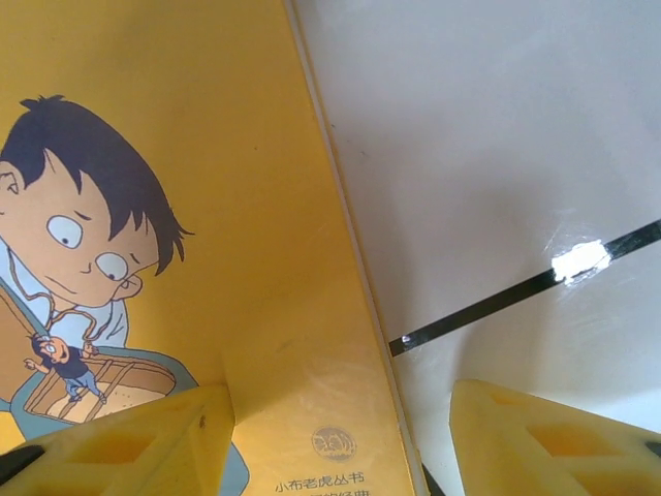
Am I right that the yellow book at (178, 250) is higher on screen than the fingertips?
yes
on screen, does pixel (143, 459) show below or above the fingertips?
below
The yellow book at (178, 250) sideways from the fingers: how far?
3.4 centimetres to the left
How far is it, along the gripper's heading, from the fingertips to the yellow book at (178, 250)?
0.8 centimetres
